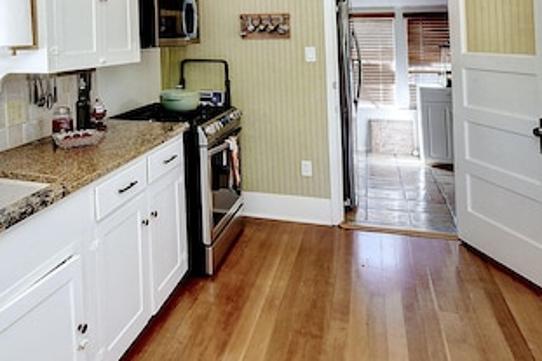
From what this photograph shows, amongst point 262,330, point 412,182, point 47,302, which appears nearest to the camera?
point 47,302

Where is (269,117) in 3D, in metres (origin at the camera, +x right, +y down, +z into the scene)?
(-0.03, -0.50, 4.06)

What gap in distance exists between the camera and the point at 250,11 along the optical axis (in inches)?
154

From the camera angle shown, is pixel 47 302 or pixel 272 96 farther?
pixel 272 96

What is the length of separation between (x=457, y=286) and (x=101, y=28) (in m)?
2.41

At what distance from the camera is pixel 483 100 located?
11.0 feet

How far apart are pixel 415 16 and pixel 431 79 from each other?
0.89m

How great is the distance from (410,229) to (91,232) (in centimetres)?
273

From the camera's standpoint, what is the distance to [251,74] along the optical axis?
13.2 feet

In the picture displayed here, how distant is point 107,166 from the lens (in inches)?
77.5

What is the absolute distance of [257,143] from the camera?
4.12 m

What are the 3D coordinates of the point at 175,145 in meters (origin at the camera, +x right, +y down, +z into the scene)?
(-0.53, -0.19, 2.79)

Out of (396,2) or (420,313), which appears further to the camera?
(396,2)

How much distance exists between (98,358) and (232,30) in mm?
2730

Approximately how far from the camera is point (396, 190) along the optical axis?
16.9 ft

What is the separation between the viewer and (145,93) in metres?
3.68

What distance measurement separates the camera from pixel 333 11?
382cm

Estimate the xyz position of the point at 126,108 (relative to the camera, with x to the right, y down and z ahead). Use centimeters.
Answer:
(-99, -49, 338)

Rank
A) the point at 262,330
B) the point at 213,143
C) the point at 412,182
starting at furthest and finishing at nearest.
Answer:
the point at 412,182 → the point at 213,143 → the point at 262,330

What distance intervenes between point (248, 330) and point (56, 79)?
63.2 inches

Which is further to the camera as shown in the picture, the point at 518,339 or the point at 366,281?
the point at 366,281

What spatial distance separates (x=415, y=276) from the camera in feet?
10.8

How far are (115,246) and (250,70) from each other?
226 cm
